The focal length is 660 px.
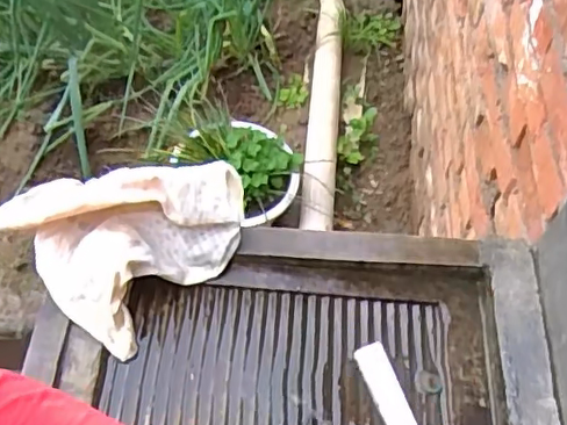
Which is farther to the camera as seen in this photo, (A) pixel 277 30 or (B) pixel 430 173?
(A) pixel 277 30

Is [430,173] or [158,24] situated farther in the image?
[158,24]

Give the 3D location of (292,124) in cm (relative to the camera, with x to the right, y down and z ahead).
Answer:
(2.3, -23.7, 178.7)

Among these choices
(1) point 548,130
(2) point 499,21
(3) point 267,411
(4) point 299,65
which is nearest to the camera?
(3) point 267,411

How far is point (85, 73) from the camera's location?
1.78 meters

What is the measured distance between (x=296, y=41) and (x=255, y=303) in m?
1.36

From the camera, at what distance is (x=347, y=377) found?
70.2 centimetres

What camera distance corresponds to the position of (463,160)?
1168 mm

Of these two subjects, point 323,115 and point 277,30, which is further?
point 277,30

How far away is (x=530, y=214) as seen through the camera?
0.82 meters

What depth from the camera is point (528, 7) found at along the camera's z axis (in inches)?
35.17

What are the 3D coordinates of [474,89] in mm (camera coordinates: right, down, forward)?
(326, -209, 1134)

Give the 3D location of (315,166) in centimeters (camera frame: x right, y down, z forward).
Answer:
(7.0, -10.1, 145.0)

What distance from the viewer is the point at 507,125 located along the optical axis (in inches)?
37.49

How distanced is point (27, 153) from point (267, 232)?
44.64 inches

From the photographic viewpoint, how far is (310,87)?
1.80m

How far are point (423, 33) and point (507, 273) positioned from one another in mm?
1072

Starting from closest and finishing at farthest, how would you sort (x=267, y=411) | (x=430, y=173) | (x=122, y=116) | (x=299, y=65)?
(x=267, y=411)
(x=430, y=173)
(x=122, y=116)
(x=299, y=65)

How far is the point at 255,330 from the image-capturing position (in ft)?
2.41

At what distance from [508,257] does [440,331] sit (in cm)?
11.1

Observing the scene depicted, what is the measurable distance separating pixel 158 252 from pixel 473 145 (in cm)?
61.9

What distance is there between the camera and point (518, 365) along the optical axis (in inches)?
26.30

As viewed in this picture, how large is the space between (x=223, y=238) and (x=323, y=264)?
121 millimetres
